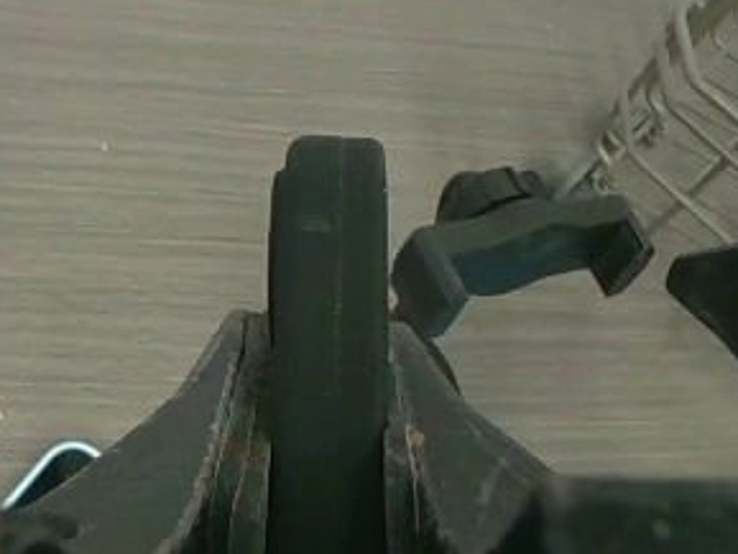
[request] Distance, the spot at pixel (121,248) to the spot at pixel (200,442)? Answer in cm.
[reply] roughly 41 cm
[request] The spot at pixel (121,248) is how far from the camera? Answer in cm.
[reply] roughly 48 cm
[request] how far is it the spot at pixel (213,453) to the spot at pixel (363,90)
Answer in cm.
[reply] roughly 49 cm
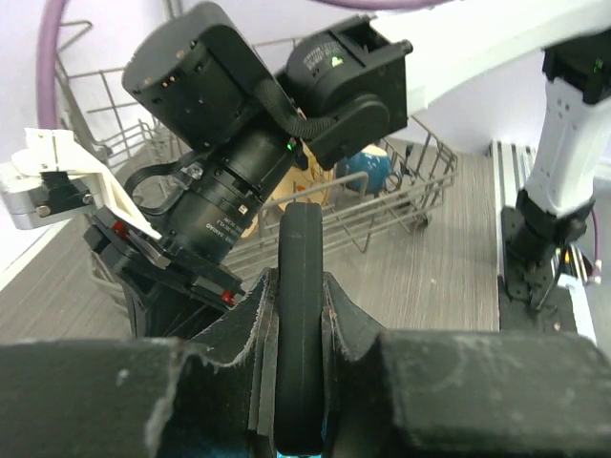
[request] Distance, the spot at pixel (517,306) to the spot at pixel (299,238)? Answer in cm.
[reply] roughly 55 cm
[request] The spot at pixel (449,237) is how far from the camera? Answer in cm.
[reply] roughly 63 cm
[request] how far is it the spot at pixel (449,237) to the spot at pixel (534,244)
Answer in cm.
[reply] roughly 13 cm
